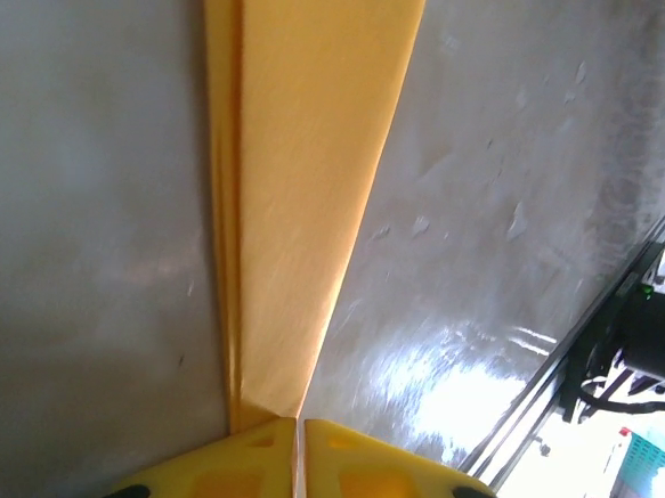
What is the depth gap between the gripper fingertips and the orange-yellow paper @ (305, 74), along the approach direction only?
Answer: 0.006 m
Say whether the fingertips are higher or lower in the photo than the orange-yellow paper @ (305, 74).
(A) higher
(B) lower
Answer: B
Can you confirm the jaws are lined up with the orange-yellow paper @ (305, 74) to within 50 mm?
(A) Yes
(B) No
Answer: B
